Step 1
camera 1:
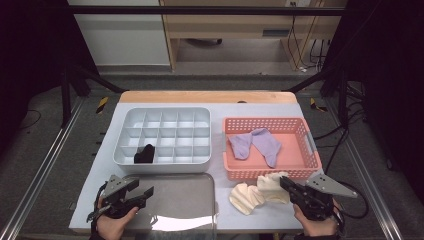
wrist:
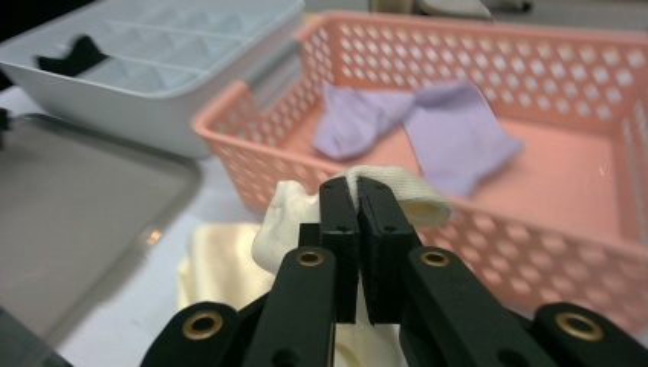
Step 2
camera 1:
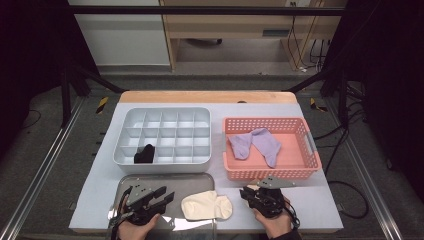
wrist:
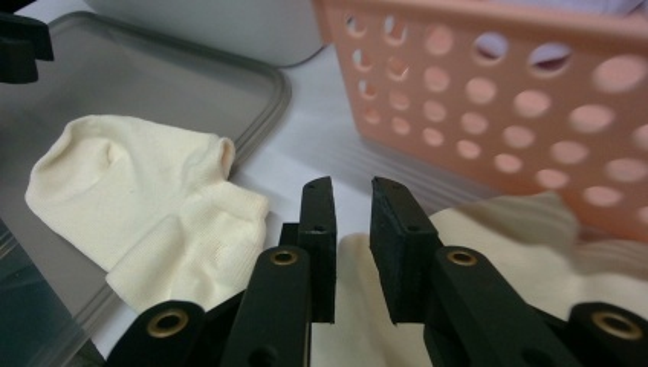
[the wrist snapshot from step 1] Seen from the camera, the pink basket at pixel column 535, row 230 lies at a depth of 15.0cm.
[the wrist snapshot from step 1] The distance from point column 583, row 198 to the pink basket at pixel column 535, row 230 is 14.1cm.
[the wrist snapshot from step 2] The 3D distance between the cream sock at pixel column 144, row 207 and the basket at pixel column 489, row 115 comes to 15.8cm.
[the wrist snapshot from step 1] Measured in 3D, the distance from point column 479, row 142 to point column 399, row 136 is 6.7cm.
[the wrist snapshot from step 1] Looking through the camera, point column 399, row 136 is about 30.7cm away.
